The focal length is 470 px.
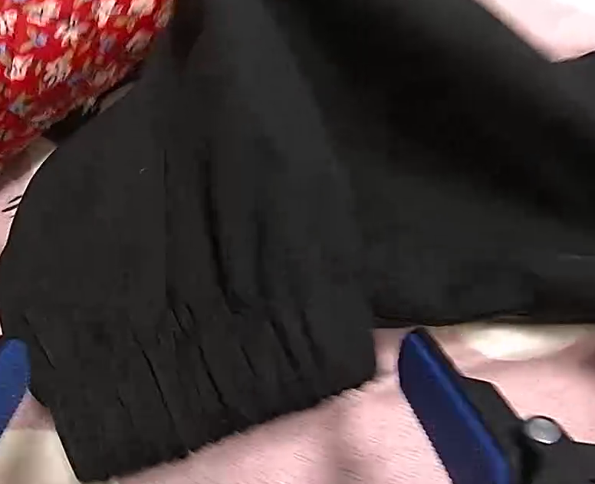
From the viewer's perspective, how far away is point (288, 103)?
0.514ft

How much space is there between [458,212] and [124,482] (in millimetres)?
158

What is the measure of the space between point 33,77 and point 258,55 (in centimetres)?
9.8

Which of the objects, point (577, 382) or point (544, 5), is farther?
point (544, 5)

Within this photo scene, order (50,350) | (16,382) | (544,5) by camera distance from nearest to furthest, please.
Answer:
(16,382), (50,350), (544,5)

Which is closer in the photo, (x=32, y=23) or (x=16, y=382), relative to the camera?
(x=16, y=382)

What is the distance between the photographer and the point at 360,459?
155 mm

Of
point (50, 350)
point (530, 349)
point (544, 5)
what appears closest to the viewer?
point (50, 350)

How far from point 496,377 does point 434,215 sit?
0.230 ft

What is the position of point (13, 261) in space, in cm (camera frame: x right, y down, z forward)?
(-10.3, 0.9, 15.0)

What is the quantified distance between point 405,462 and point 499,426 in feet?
0.286

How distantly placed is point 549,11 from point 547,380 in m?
0.287

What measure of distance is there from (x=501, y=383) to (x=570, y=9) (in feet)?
1.045

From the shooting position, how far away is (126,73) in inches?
8.21

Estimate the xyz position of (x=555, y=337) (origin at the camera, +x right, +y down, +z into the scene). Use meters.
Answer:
(0.113, 0.043, 0.180)

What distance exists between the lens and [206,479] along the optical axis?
148 millimetres

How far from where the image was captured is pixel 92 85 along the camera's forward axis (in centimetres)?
19.5

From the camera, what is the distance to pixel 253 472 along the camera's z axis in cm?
15.1

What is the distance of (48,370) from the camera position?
0.442ft

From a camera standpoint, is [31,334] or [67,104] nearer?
[31,334]

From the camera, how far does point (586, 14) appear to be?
31.3 cm

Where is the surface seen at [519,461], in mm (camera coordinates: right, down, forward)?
(42, 40, 72)

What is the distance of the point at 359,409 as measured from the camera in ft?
0.540
